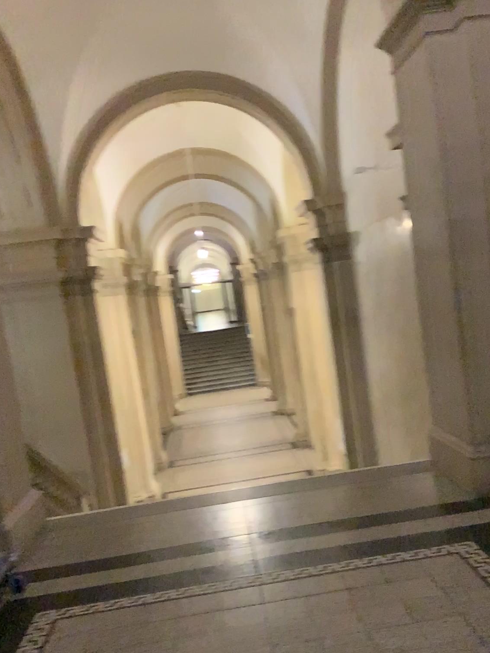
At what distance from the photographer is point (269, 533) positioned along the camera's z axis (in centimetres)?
408

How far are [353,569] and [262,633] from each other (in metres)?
0.71

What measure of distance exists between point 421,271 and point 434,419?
3.47 feet

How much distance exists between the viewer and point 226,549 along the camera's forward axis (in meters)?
3.92

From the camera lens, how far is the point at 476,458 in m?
4.31

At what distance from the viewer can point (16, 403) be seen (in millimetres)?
4757

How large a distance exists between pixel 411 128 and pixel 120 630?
11.0ft

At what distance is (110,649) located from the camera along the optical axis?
9.62ft

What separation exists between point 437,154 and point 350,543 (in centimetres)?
236

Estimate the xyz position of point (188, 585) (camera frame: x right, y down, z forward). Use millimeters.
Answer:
(-292, 1332, 3499)

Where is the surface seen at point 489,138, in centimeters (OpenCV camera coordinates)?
(140, -108, 397)

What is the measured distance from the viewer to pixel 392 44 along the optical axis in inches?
176

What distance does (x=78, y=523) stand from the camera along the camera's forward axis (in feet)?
15.7

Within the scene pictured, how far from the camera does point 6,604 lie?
3.58 m

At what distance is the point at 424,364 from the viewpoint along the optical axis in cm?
474

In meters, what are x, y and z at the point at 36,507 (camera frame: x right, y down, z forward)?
(-1.39, 1.20, 4.55)
